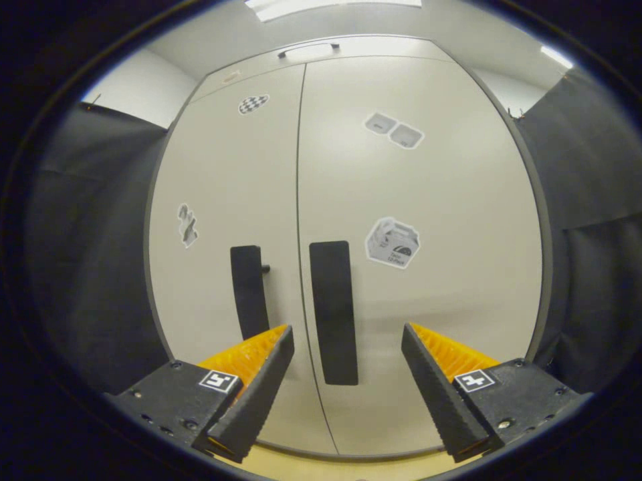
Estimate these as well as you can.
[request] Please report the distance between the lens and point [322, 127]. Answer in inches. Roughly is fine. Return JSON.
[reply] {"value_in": 8}
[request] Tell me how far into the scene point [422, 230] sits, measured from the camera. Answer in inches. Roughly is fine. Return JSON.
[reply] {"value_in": 7}
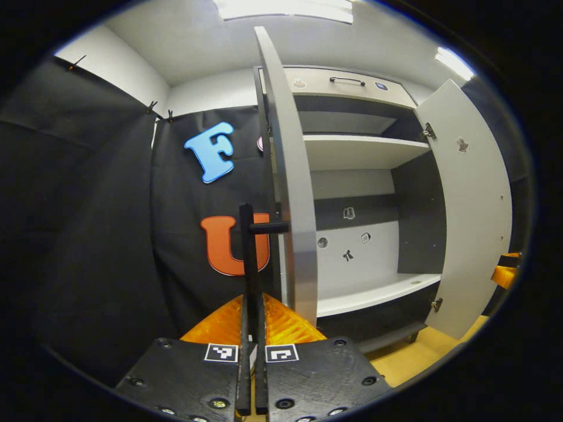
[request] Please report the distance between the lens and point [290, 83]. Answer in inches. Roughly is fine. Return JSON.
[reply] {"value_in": 14}
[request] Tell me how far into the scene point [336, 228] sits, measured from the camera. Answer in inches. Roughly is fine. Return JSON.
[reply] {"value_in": 25}
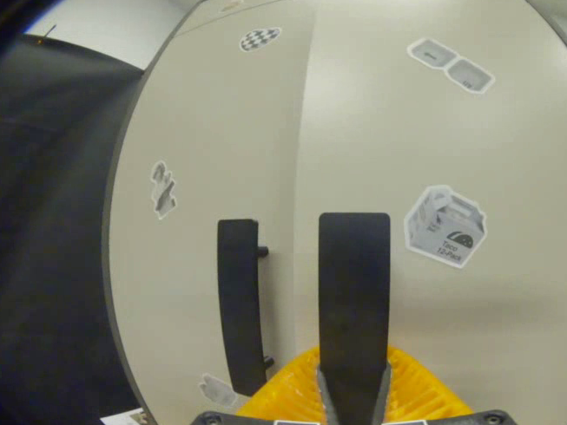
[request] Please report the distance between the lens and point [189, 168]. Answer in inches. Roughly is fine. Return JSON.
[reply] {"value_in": 10}
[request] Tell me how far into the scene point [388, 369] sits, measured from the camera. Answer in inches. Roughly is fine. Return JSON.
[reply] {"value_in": 4}
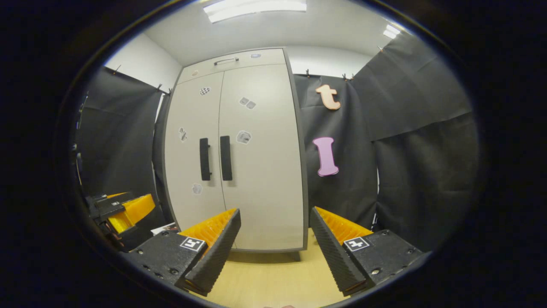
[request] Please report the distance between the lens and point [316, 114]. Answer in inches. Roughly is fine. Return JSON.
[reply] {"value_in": 42}
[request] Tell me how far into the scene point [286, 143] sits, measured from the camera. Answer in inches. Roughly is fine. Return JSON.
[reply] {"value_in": 16}
